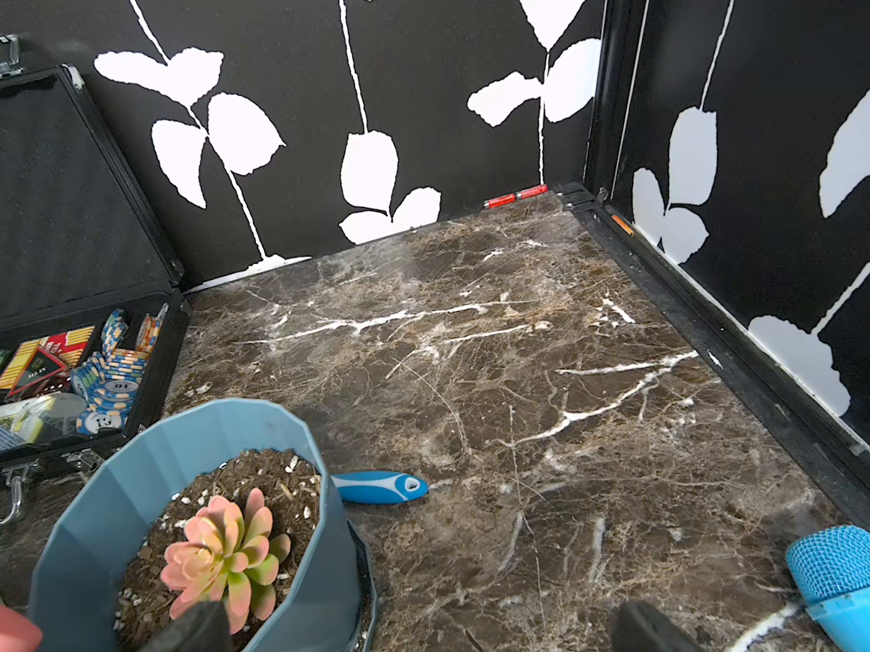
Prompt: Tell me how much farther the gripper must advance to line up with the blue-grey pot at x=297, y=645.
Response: 5.3 centimetres

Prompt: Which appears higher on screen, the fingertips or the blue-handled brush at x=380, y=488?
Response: the blue-handled brush at x=380, y=488

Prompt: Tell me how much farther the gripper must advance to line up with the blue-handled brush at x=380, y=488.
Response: 18.5 centimetres

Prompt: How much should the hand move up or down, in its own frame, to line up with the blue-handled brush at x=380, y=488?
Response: 12.2 centimetres down

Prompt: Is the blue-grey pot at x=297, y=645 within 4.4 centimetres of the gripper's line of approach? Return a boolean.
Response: false

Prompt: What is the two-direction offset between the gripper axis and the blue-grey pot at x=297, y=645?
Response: 5.2 centimetres left, 9.2 centimetres down

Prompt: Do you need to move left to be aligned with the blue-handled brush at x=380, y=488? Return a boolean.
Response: true

